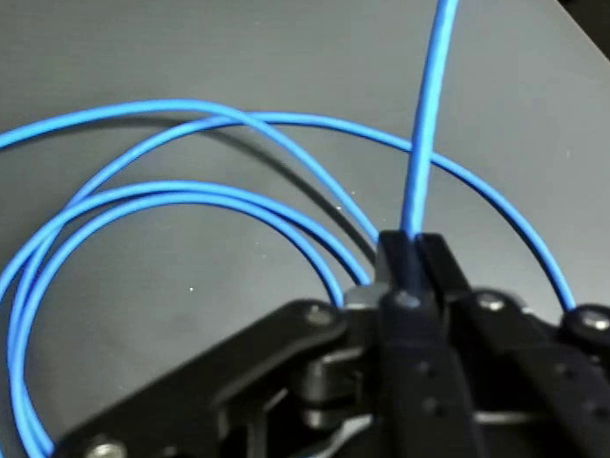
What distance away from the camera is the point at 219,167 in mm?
360

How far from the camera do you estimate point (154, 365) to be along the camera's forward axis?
33.8 cm

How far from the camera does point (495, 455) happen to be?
0.091 meters

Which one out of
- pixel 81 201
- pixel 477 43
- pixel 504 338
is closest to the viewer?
pixel 504 338

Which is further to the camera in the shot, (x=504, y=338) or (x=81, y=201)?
(x=81, y=201)

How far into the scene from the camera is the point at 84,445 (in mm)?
88

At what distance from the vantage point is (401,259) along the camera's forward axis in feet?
0.499

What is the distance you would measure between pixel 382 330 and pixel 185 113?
0.883 feet

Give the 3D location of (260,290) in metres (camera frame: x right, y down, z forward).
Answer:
(-0.024, 0.034, 0.356)

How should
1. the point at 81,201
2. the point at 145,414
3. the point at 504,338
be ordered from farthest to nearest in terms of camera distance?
the point at 81,201 > the point at 504,338 > the point at 145,414

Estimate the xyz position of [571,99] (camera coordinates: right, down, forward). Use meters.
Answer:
(0.176, -0.085, 0.421)

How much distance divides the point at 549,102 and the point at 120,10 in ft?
0.901

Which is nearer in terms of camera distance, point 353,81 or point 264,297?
point 264,297

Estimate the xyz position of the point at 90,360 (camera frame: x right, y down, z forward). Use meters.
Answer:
(-0.111, 0.068, 0.332)

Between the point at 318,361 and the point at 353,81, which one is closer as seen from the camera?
the point at 318,361

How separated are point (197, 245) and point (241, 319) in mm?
47

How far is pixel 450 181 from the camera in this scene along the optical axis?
1.286 feet

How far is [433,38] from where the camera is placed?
0.594ft

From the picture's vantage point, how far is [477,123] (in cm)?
40.2

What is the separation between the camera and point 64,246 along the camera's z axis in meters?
0.329

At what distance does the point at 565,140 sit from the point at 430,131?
0.904 ft

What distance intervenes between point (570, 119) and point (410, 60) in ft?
0.378

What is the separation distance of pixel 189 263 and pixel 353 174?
108 millimetres
